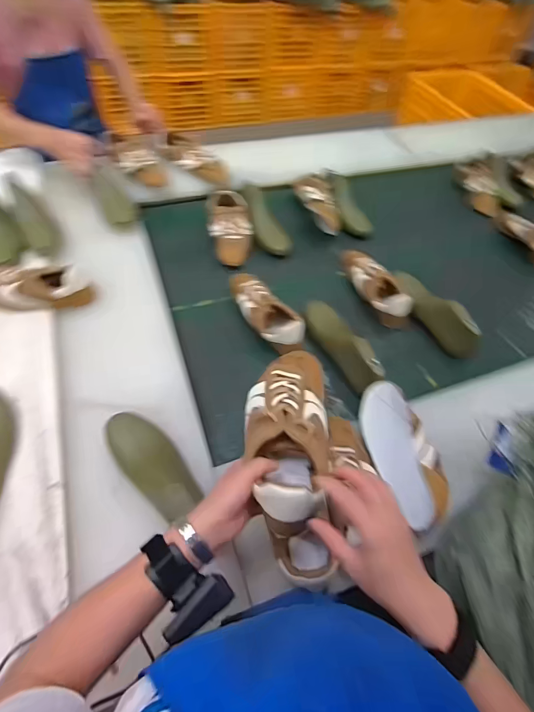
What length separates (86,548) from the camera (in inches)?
21.98

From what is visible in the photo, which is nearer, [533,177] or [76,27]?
[76,27]

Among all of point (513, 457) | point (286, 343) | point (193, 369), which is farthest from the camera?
point (193, 369)

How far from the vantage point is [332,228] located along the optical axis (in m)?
1.051

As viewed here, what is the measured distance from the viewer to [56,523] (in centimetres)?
56.0

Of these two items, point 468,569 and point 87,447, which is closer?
point 468,569

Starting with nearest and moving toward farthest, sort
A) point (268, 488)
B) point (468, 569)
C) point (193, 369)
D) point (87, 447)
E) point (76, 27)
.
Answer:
point (268, 488), point (468, 569), point (87, 447), point (193, 369), point (76, 27)

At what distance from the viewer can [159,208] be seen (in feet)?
3.441

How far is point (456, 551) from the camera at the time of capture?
541mm

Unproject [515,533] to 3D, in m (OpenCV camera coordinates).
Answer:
(0.338, 0.242, 0.493)

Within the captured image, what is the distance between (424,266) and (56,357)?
1.250m

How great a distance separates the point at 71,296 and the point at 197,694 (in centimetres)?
78.9

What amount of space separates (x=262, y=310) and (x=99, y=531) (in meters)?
0.529

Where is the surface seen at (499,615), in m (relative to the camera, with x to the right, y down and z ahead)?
(0.307, 0.342, 0.477)

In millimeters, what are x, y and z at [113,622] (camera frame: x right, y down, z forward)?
(-143, 249, 338)

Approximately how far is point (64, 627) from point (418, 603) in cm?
31.1

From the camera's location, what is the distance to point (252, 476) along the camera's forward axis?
15.92 inches

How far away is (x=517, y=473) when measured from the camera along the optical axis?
551mm

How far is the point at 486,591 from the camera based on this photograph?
49.3cm

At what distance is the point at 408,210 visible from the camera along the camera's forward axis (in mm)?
1386

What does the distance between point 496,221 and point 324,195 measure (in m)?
0.580

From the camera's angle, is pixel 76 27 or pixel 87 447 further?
pixel 76 27

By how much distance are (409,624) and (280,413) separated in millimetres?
239
